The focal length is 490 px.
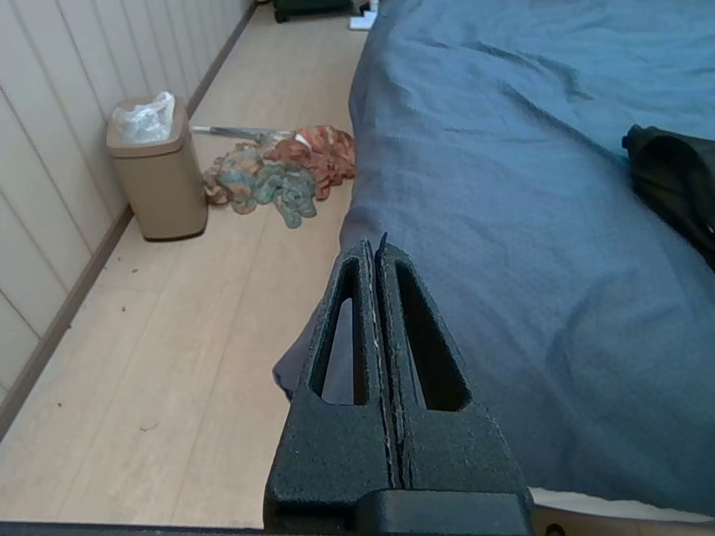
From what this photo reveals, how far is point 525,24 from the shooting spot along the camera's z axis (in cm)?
76.8

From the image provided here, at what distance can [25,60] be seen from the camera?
83.5cm

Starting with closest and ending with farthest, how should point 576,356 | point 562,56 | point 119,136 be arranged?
point 576,356, point 562,56, point 119,136

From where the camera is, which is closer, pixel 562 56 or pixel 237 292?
pixel 562 56

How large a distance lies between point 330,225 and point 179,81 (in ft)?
2.239

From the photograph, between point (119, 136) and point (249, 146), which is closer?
point (119, 136)

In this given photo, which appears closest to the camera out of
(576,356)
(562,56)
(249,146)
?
(576,356)

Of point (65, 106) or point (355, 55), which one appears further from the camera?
point (355, 55)

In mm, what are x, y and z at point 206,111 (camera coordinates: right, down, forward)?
(-486, -502, 1532)

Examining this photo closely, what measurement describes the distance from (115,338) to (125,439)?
0.234m

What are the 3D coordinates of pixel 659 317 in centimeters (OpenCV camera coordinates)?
(25.1, 4.2, 41.7)

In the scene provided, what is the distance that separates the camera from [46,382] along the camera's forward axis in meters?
0.926

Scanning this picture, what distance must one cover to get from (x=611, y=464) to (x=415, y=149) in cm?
35.5

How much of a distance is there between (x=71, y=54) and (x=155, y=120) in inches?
7.73

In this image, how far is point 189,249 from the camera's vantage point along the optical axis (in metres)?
1.170

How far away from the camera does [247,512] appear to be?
776 millimetres

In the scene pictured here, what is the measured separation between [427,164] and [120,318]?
807mm

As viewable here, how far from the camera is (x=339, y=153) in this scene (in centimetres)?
133.3

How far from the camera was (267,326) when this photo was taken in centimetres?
101.8

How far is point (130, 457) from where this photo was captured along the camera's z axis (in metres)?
0.830

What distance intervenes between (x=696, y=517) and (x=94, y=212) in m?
1.162

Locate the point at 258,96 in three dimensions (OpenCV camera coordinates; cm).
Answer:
(-32.9, -56.5, 158.8)

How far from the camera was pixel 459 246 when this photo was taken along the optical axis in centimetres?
45.5
